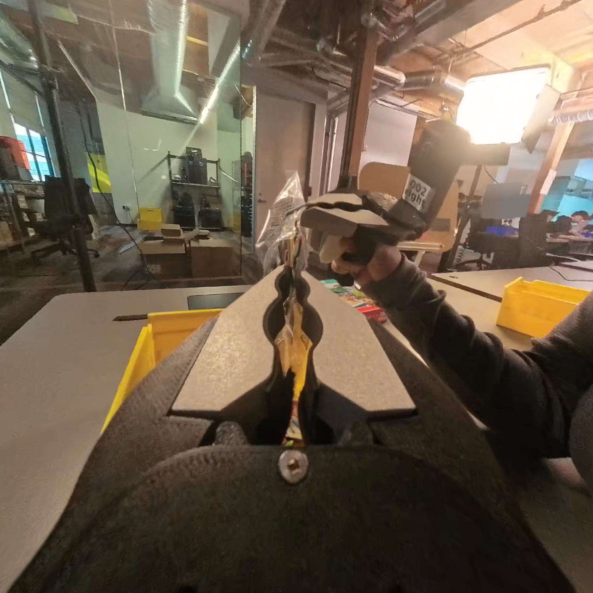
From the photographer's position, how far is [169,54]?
143.33 inches

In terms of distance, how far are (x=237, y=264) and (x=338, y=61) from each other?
8.671 feet

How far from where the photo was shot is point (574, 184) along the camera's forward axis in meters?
4.726

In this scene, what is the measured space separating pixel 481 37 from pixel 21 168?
636.0cm

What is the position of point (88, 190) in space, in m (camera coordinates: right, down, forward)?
(-2.535, -1.295, 3.036)

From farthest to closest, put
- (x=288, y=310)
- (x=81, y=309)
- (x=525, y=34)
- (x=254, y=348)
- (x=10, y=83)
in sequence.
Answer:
(x=10, y=83) > (x=525, y=34) > (x=81, y=309) > (x=288, y=310) > (x=254, y=348)

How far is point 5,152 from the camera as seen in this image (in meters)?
3.224

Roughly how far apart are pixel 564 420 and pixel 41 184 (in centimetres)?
535.2

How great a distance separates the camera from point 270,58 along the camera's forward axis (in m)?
3.039

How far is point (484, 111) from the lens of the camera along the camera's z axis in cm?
87.5

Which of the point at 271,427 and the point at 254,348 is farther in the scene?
the point at 271,427

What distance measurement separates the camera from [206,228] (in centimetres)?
483.2

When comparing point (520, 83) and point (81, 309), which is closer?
point (81, 309)

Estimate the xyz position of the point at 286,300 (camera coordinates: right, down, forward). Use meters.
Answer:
(-0.006, 0.003, 0.141)

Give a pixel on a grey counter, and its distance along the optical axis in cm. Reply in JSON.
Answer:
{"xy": [64, 369], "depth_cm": 34.9}

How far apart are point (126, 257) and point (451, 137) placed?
422.5 centimetres

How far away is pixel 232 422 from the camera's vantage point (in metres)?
0.062

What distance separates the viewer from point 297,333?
0.545ft
